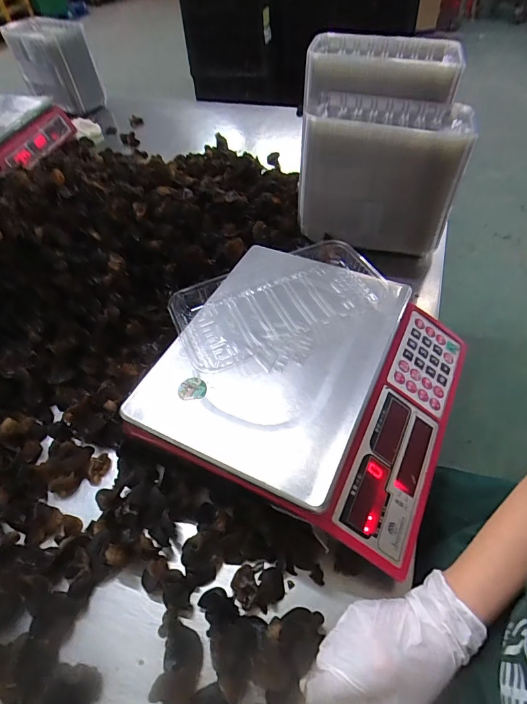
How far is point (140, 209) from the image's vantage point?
0.66 metres

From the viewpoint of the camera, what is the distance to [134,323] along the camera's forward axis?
56.7 cm

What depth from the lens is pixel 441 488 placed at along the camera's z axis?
1.578ft

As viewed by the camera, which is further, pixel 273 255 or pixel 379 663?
pixel 273 255

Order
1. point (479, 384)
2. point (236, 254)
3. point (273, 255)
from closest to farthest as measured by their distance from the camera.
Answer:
point (273, 255) < point (236, 254) < point (479, 384)

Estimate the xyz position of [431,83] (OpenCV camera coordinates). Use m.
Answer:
(0.284, -0.454, 0.657)

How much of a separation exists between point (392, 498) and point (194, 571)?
20.4 cm

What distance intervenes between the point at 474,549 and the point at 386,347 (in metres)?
0.20

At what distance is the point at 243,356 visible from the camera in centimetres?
42.0

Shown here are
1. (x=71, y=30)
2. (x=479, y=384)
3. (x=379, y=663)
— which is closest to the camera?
(x=379, y=663)

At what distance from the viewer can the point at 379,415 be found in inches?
15.97

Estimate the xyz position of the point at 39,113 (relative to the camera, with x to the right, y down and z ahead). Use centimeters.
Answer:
(-58.5, -62.1, 101.4)

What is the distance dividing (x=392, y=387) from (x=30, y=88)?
1.72 m

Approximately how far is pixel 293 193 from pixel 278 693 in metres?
0.79

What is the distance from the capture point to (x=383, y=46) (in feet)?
2.27

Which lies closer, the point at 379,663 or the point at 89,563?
the point at 379,663

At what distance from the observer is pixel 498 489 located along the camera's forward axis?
470 mm

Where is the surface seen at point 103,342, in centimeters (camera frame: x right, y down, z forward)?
(-23.0, -1.4, 55.9)

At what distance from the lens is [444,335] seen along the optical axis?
49.2 cm

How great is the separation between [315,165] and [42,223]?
1.331 feet

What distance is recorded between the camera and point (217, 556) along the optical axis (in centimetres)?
39.1

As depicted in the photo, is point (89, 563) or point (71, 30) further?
point (71, 30)

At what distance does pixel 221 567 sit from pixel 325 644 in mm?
119
